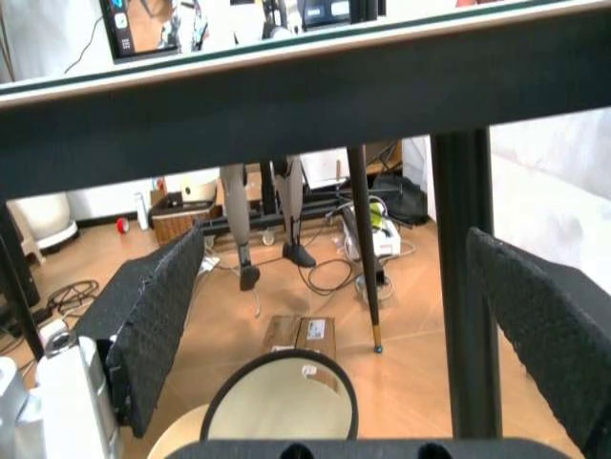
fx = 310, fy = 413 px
Depth reading at the spot at (454, 367), in cm? -> 29.4
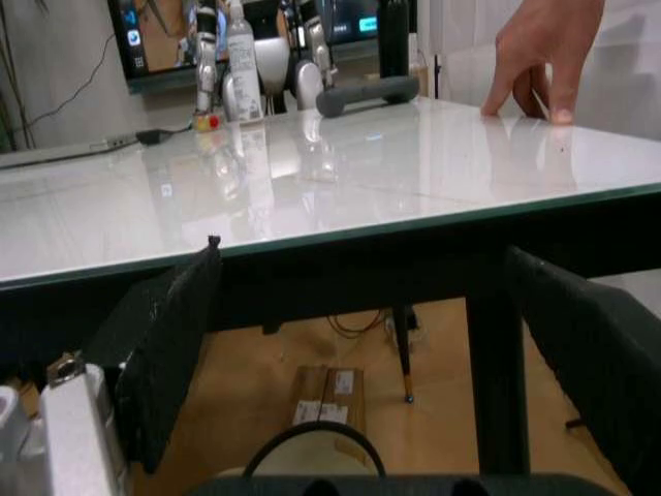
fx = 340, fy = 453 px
Depth reading at the spot at (24, 55), in cm? -> 225.7
